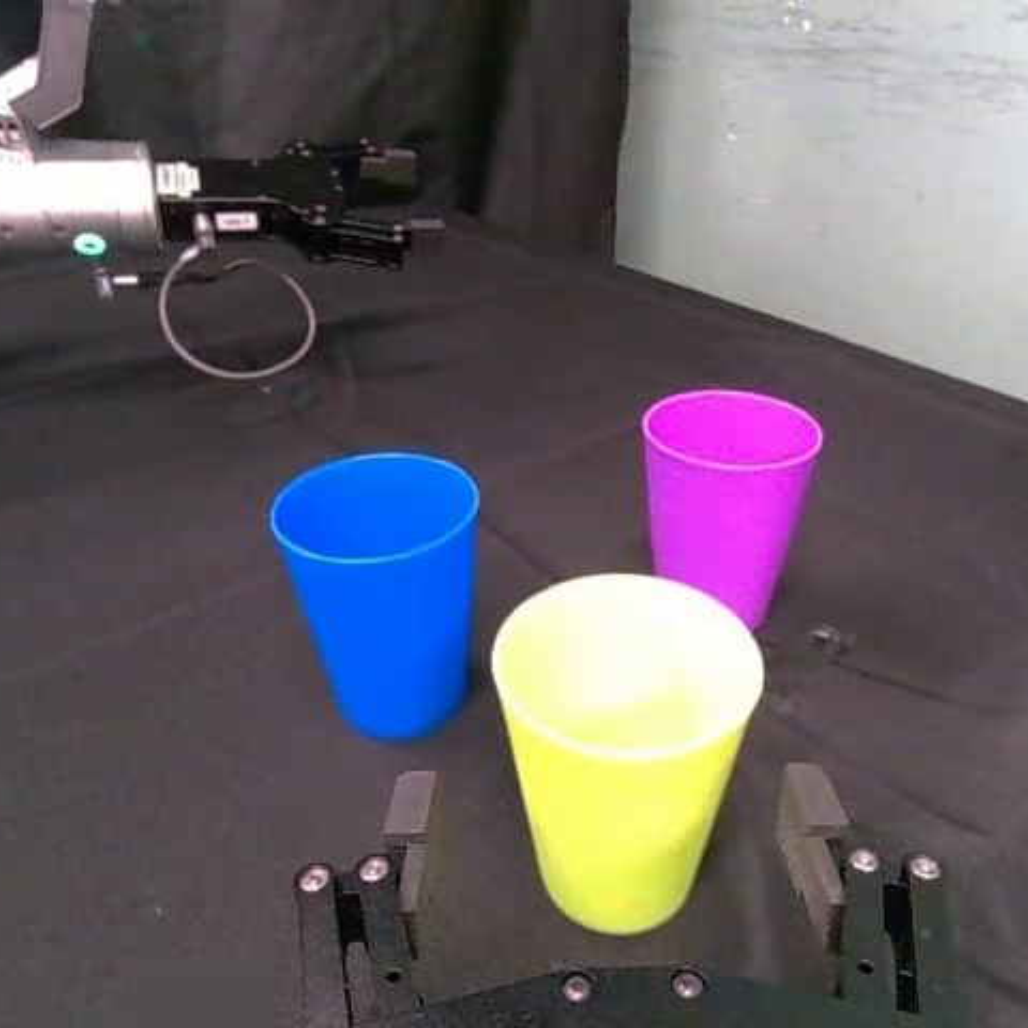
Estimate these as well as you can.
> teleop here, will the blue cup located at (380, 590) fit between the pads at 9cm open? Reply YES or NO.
YES.
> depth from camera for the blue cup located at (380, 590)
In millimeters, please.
About 240mm.
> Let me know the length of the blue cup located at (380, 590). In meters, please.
That's around 0.095m.
